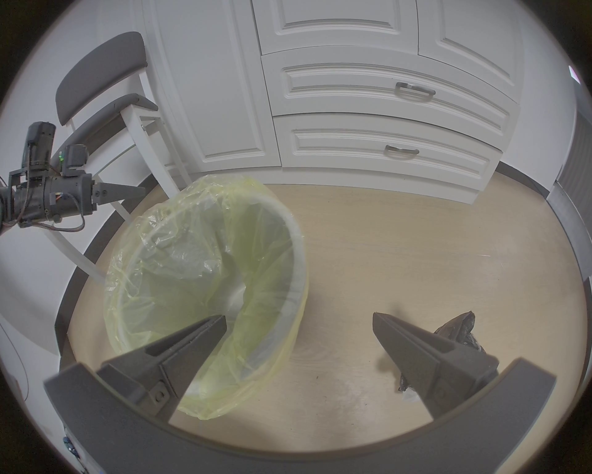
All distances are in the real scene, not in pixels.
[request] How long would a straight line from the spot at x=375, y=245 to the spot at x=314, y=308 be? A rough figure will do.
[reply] 23cm
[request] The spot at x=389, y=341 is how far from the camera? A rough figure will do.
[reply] 7cm
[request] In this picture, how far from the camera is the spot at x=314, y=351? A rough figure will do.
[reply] 27cm
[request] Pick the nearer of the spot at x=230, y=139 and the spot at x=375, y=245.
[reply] the spot at x=375, y=245
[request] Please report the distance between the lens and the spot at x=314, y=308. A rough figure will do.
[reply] 33cm
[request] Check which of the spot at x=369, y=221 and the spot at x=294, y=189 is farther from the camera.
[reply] the spot at x=294, y=189
